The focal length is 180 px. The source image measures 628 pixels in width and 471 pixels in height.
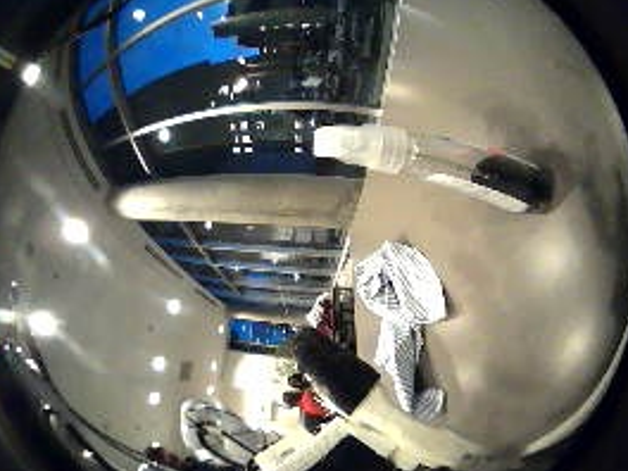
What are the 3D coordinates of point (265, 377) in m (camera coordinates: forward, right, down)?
(5.011, -1.674, 4.837)

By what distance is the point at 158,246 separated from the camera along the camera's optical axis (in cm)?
319.8

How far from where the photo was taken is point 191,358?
370.9 cm

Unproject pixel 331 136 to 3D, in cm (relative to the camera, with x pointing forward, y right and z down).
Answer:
(9.6, 1.0, -5.7)

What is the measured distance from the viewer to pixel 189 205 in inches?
73.14

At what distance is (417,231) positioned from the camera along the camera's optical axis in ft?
1.232

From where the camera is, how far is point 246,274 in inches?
200.05

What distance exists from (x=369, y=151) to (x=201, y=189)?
2.236m

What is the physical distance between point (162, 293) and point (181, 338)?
1.375m

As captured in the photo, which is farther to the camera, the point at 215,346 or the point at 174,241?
the point at 215,346

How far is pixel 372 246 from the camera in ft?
2.261

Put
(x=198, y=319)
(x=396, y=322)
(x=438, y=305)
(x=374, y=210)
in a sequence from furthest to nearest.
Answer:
(x=198, y=319), (x=374, y=210), (x=396, y=322), (x=438, y=305)

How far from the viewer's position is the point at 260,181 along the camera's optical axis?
1856mm

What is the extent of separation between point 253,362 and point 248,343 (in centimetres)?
85.9

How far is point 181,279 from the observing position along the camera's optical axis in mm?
4027

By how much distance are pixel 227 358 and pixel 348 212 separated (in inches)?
270.31

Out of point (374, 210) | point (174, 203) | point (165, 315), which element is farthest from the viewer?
point (165, 315)

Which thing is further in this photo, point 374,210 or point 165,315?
point 165,315

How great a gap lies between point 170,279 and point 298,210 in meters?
3.983

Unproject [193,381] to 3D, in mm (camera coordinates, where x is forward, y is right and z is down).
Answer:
(3465, -3370, 4090)

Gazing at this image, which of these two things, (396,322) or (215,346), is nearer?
(396,322)

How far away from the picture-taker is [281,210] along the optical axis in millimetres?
1886

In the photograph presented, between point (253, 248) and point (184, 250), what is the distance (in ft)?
7.224
